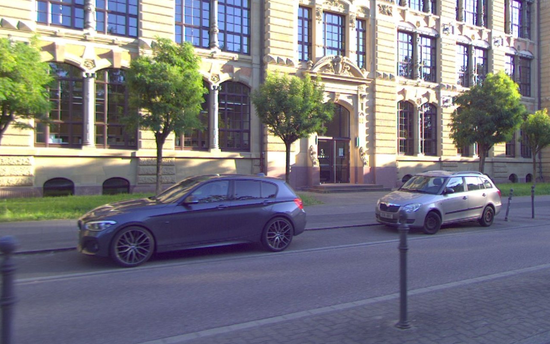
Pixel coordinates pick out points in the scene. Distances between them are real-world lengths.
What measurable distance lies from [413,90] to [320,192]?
495 inches

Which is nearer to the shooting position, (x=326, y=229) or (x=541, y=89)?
(x=326, y=229)

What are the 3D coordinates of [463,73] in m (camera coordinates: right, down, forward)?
(16.04, -8.06, 34.65)

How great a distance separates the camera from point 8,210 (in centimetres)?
1222

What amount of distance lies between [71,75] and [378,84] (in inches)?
649

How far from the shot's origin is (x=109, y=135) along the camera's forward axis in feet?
69.2

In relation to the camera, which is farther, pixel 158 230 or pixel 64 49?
pixel 64 49

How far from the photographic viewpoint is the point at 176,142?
22.6 m

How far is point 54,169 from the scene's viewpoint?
18.3 m

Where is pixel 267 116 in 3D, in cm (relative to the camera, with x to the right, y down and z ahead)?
(-28, -212, 1684)

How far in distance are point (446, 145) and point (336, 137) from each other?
927cm

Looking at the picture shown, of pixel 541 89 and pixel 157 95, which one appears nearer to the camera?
pixel 157 95

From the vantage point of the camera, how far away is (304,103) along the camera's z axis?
50.8ft

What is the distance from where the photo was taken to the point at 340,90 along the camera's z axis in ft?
80.0

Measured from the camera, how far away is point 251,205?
318 inches

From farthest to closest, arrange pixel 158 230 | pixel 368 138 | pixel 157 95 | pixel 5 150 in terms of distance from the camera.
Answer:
pixel 368 138, pixel 5 150, pixel 157 95, pixel 158 230

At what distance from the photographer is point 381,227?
10.7 meters

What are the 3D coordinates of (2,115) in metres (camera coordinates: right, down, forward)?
(-7.76, -1.58, 12.69)

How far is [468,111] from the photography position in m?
20.9

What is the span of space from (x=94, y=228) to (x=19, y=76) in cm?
795

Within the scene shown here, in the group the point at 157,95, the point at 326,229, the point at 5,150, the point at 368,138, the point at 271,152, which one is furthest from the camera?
the point at 368,138

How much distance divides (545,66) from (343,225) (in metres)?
31.7

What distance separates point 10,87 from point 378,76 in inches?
753
